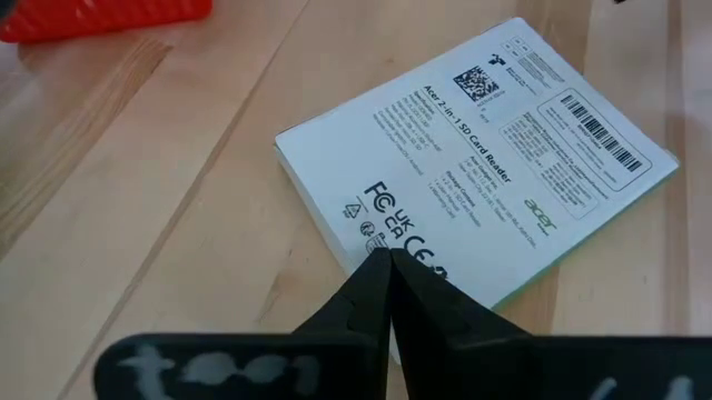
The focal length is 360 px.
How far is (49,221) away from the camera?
115mm

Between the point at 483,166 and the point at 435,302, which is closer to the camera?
the point at 435,302

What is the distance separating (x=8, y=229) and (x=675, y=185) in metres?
0.224

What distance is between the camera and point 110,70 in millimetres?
140

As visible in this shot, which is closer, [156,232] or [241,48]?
[156,232]

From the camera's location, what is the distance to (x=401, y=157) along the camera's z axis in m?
0.124

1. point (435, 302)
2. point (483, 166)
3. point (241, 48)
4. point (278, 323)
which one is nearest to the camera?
point (435, 302)

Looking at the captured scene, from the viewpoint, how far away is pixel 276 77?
140 millimetres

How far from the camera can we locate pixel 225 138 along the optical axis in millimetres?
129

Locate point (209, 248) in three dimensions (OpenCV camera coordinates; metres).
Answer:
(-0.046, 0.014, 0.111)

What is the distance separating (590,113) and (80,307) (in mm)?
181

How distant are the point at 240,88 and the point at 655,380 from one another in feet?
0.461

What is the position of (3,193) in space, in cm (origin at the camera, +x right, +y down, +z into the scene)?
(-11.9, -0.3, 11.9)

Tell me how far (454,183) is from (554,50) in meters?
0.075

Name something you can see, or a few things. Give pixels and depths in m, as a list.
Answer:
- wooden table [167, 200]: 0.117 m
- white Acer card-reader box [477, 167]: 0.123 m

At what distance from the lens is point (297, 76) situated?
0.459 feet

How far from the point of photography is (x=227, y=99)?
135 millimetres

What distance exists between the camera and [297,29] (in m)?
0.149
